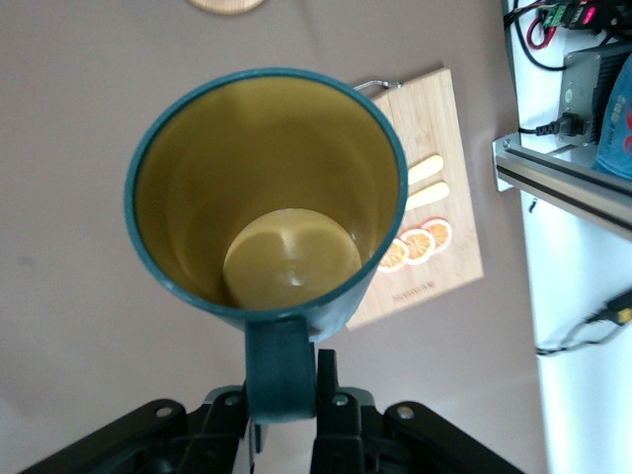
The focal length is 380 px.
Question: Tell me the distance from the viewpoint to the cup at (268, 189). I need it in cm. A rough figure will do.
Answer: 18 centimetres

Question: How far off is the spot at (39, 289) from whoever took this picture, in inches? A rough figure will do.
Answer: 20 inches

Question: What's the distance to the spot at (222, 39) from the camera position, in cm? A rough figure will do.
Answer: 43 centimetres

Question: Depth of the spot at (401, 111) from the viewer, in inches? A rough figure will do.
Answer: 19 inches

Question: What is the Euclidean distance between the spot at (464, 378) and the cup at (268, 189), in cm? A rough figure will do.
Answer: 72 centimetres

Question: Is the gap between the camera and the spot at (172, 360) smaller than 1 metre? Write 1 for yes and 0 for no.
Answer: 1

